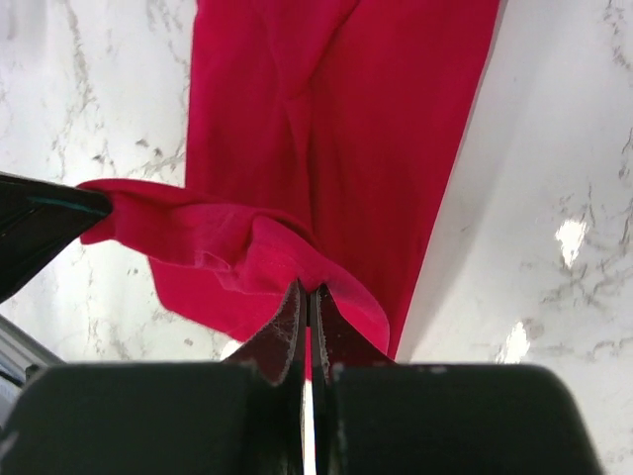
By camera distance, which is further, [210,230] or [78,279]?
[78,279]

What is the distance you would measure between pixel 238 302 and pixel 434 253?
0.15m

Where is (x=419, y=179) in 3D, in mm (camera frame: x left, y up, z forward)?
(-61, 34, 224)

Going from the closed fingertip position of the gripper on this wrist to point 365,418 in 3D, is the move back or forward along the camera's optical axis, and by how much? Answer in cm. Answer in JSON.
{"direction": "back", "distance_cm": 11.8}

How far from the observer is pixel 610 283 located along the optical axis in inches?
7.69

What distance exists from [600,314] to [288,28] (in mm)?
234

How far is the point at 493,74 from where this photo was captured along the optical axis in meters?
0.20

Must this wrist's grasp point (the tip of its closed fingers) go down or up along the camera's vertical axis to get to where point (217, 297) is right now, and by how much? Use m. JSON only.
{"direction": "down", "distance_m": 0.027}

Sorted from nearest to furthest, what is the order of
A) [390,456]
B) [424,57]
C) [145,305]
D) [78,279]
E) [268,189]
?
[390,456]
[424,57]
[268,189]
[145,305]
[78,279]

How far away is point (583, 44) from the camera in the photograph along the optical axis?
0.18 meters

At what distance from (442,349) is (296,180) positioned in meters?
0.14

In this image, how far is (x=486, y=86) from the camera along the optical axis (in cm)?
20.1

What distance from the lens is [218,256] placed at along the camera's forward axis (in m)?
0.18

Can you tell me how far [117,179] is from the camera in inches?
8.62

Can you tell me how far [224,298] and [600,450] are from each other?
0.26 m

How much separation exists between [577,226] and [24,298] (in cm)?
60.0

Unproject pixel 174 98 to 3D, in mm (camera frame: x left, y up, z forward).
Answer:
(110, 109, 300)

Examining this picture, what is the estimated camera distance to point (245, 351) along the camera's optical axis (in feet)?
0.28

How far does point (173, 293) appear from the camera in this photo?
326mm

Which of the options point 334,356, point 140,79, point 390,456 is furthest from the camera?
point 140,79

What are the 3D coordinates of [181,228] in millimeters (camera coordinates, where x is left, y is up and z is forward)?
(72, 6, 210)

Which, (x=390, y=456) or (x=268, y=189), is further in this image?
(x=268, y=189)

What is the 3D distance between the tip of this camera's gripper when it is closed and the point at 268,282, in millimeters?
21

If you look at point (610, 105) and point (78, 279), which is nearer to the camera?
point (610, 105)

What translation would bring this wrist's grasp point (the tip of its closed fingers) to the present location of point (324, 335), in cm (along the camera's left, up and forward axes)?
(-0.4, -0.3, -5.6)

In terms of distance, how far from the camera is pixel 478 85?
20.2 centimetres

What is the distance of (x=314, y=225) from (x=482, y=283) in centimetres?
10.8
